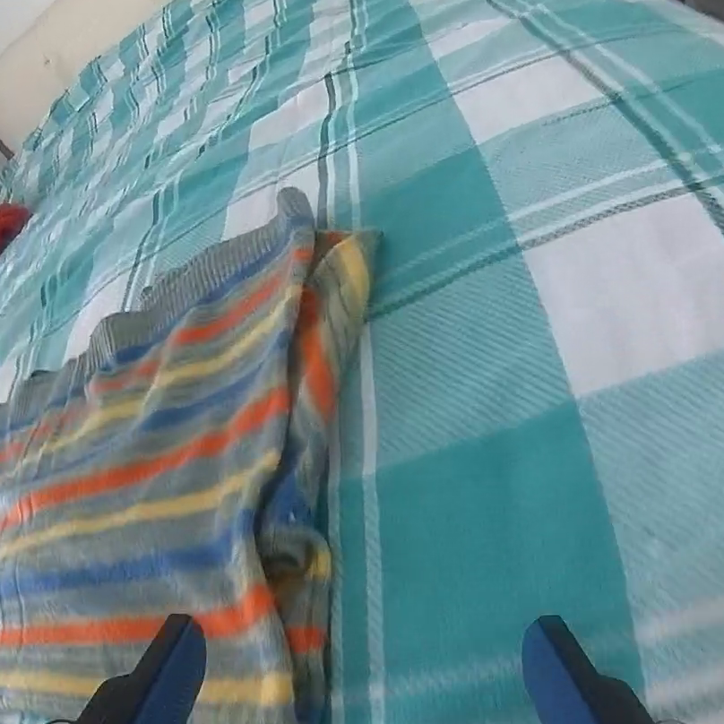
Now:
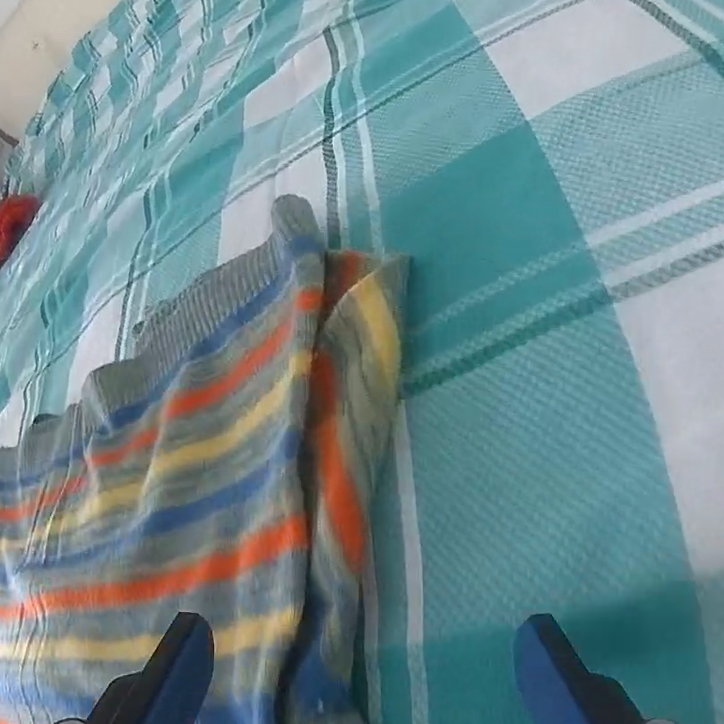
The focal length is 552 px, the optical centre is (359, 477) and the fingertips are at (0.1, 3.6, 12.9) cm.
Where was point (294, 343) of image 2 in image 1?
[290, 281]
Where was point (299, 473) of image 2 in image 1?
[287, 360]
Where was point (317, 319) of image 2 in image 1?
[308, 267]
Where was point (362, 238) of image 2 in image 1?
[344, 223]
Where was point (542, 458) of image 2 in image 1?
[468, 344]
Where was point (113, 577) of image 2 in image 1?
[109, 466]
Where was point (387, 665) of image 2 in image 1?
[346, 494]
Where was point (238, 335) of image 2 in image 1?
[240, 287]
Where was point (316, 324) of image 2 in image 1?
[308, 270]
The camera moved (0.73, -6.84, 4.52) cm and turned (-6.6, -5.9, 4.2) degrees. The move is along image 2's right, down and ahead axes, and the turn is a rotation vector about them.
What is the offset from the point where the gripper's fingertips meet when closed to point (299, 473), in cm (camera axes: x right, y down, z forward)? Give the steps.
Same point in image 1: (287, 360)
Lens distortion: small
With the camera's turn undone = (287, 360) rotated by (6.6, 5.9, -4.2) degrees = (332, 297)
Shift in y = 297 - 473 = -176 px
Pixels from centre = 297 - 477 = -180 px
Depth = (focal length * move down - pixels from centre * move ahead) / shift = (552 * (-6.84) - (-180) * 4.52) / (-176) = (-3775.68 - (-813.6)) / (-176) = -2962.08 / (-176) = 16.8 cm
Right of the camera = (x - centre x) * depth / focal length = (299 - 359) * 16.8 / 552 = -1.8 cm
Down from the camera = (y - centre y) * depth / focal length = (473 - 477) * 16.8 / 552 = -0.1 cm
Offset = (right, down, depth) - fingertips = (-1.8, -0.1, 16.8) - (0.1, 3.6, 12.9) = (-1.9, -3.7, 3.9) cm
Between the fingers? no
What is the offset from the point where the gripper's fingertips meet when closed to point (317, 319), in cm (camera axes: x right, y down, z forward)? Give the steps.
Same point in image 1: (308, 267)
Lens distortion: too large to triangulate
Depth by eye: about 18.6 cm
Right of the camera: about -1.5 cm
Down from the camera: about -5.5 cm
Offset = (right, down, depth) - fingertips = (-1.5, -5.5, 18.6) - (0.1, 3.6, 12.9) = (-1.6, -9.1, 5.7) cm
Between the fingers? no
